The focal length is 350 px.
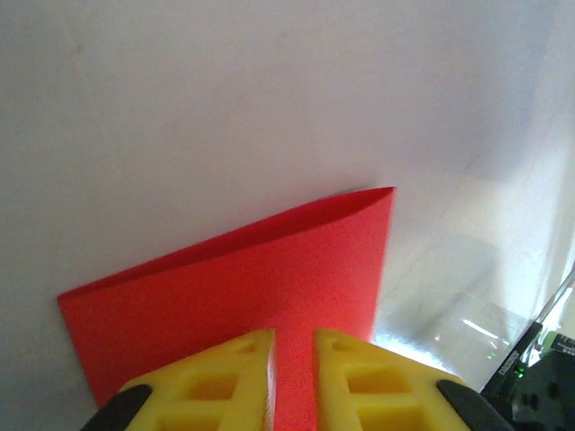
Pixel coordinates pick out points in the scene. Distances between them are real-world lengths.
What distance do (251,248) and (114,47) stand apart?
54mm

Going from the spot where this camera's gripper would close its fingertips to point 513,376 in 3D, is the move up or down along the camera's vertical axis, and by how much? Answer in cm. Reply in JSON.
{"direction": "down", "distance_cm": 14.4}

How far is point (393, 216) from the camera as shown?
14.1 centimetres

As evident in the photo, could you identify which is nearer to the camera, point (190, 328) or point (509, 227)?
point (190, 328)

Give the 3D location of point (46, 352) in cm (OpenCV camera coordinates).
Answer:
(-4.8, 2.7, 7.0)

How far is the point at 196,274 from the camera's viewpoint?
3.33 inches

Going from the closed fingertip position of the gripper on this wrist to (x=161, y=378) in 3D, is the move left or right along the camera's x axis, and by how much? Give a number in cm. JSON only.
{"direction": "left", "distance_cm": 2.6}

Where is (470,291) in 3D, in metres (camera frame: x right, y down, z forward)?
(0.122, 0.051, 0.236)

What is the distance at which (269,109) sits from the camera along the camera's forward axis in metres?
0.087

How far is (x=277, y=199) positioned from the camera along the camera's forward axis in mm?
98

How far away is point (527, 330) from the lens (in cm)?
43.7

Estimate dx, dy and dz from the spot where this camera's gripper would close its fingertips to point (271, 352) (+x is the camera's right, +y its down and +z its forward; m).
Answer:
(-0.006, -0.001, -0.008)

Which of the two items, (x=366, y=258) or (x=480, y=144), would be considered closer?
(x=366, y=258)

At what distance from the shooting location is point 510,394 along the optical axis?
0.383m

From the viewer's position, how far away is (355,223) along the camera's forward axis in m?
0.119

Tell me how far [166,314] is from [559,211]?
1.308ft

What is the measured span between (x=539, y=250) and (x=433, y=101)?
11.39 inches

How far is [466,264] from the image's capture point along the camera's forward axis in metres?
0.215

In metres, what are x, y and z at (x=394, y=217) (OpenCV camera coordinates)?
(0.043, 0.001, 0.142)

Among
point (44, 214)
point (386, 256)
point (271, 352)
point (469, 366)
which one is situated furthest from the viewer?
point (469, 366)

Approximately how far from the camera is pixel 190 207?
81mm

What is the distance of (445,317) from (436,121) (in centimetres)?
13.4

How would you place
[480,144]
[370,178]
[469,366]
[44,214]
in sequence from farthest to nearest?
[469,366]
[480,144]
[370,178]
[44,214]

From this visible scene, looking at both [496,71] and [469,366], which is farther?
[469,366]

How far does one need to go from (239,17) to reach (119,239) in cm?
5.3

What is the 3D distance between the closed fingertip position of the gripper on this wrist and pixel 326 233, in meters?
0.036
